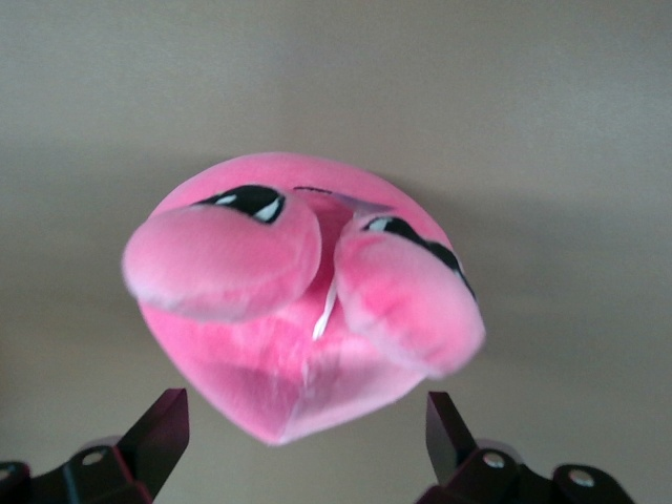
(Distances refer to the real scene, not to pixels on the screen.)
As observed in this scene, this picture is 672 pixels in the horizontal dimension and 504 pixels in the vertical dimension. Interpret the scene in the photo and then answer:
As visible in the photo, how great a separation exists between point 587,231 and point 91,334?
38.2 centimetres

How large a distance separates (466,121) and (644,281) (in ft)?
0.59

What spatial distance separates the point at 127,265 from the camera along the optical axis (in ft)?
0.35

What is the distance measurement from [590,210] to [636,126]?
0.196ft

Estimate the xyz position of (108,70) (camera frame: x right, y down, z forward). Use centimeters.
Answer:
(-15.1, -12.0, 26.4)

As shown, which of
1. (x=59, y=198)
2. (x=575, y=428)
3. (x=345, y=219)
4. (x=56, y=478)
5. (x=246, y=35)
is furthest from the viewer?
(x=575, y=428)

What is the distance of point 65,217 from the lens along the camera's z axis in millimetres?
293

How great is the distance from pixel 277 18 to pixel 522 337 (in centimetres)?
28.3

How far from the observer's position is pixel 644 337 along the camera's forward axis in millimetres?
307

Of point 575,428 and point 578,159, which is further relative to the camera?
point 575,428

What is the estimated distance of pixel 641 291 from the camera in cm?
29.7

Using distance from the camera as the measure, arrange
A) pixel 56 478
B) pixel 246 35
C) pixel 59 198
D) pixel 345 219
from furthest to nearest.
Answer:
pixel 59 198 → pixel 246 35 → pixel 345 219 → pixel 56 478

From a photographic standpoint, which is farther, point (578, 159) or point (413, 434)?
point (413, 434)

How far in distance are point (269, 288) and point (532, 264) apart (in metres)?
0.24

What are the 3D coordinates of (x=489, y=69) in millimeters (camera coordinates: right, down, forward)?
(97, -118, 258)

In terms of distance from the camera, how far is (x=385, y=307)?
0.11 metres

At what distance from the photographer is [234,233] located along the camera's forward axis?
0.11 metres

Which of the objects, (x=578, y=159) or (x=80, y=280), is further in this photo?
(x=80, y=280)

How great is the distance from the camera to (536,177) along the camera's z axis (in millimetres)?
276

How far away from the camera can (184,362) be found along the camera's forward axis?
180mm

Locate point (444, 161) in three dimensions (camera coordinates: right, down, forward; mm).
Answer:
(72, -63, 275)

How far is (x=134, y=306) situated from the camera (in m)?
0.31

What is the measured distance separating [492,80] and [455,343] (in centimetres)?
21.0
